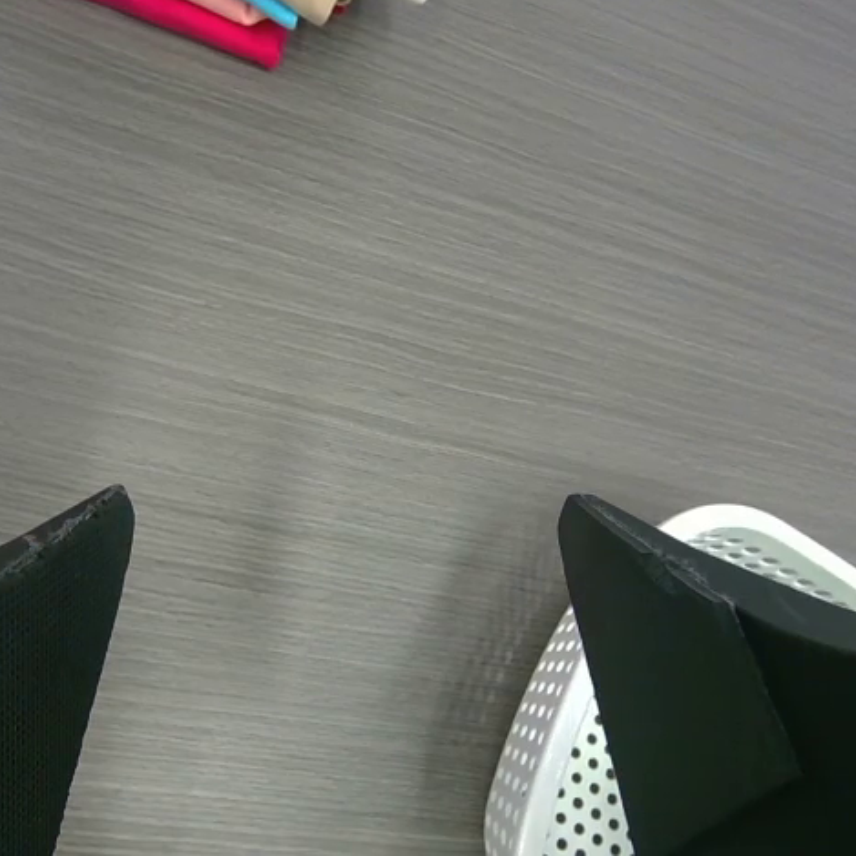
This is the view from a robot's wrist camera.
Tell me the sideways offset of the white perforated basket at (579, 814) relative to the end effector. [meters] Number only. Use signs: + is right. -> +0.113
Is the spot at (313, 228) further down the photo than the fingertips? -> no
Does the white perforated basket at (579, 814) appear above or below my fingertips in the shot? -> below
